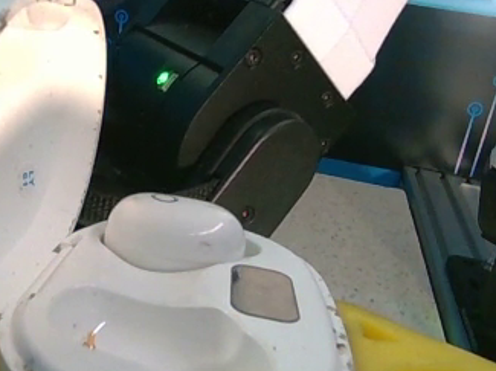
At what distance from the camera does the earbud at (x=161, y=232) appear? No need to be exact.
3 inches
